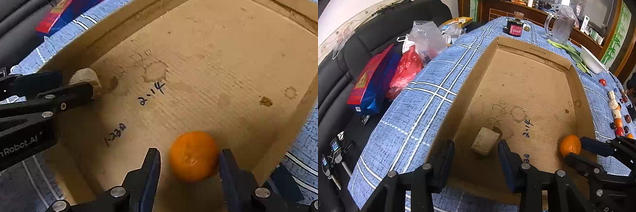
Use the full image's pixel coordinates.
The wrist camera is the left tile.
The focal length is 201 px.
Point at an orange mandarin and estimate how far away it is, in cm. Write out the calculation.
Location: (194, 156)
Edge pixels: (194, 131), (194, 182)
Size in the image = 182 - 131 = 51 px
Real size ≈ 3.3 cm
Distance from the camera = focal length * real size / size in the image = 201 * 3.3 / 51 = 13.0 cm
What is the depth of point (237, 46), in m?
0.200
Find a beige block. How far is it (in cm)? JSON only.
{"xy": [86, 77], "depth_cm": 16.3}
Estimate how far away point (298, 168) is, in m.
0.135
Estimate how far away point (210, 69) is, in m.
0.186
